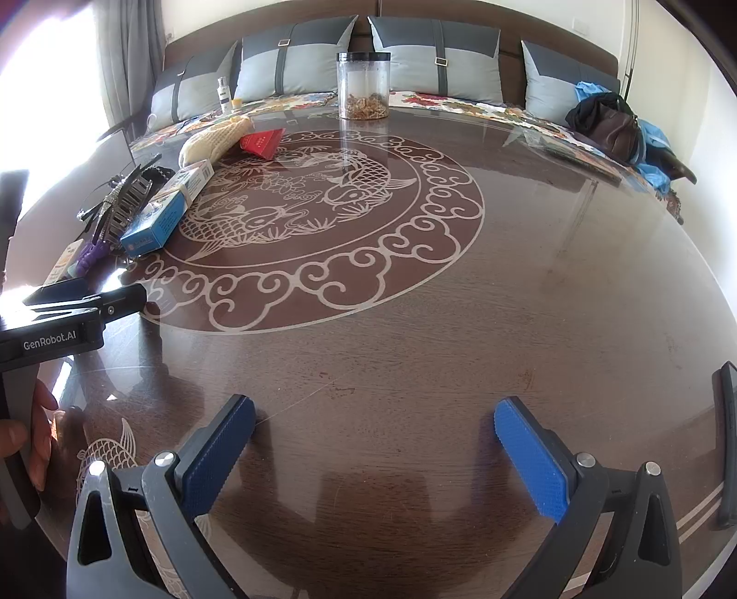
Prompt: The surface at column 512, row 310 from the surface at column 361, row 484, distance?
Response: 12.0 cm

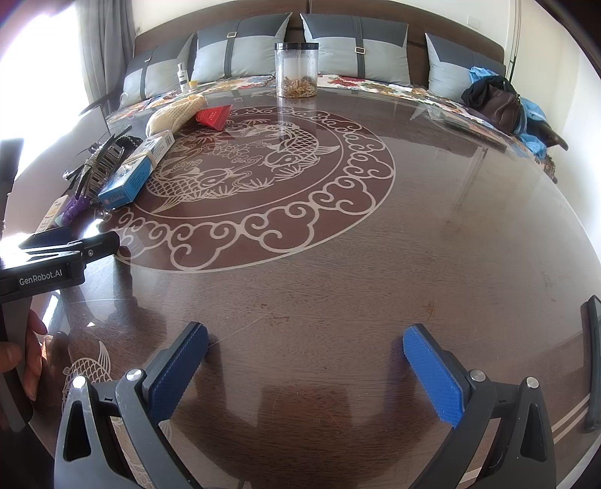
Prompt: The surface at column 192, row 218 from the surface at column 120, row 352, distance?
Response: 11.5 cm

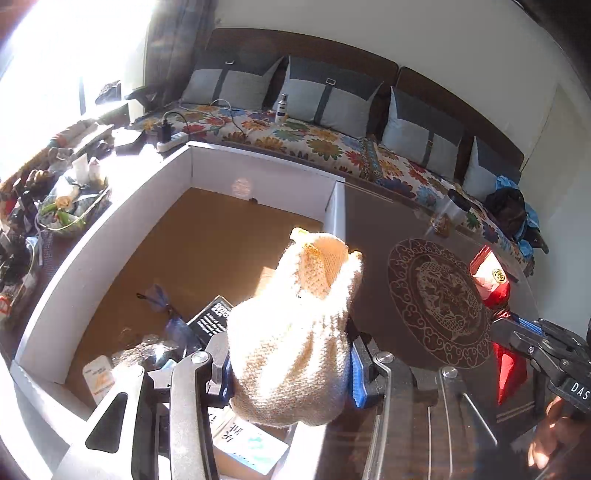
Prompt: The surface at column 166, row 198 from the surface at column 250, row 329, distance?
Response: 36.9 cm

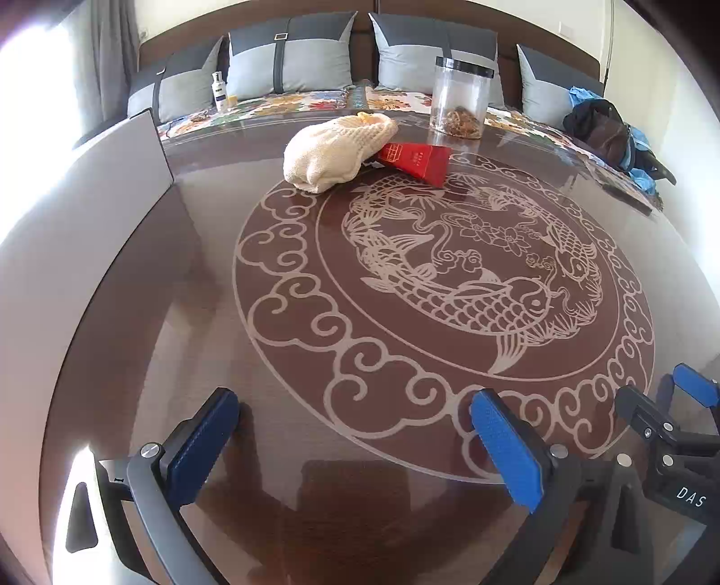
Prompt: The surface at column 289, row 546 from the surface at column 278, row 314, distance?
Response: 11.2 cm

